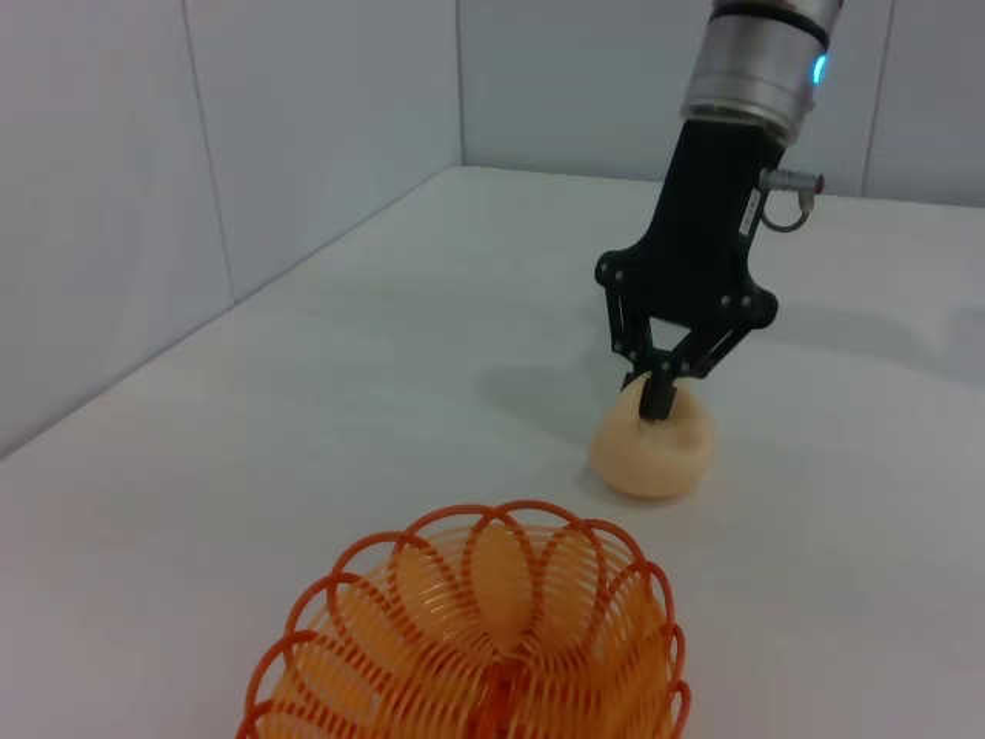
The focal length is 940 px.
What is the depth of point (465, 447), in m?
0.498
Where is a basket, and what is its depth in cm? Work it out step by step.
Pixel: (514, 619)
Opposite edges: (288, 620), (673, 620)
Size in the image = 673 - 288 = 385 px
Actual size ~ 15.4 cm
Distance from the camera = focal length * actual size / size in the image = 940 * 15.4 / 385 = 37.6 cm
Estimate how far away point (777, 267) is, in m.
0.705
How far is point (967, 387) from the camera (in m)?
0.545
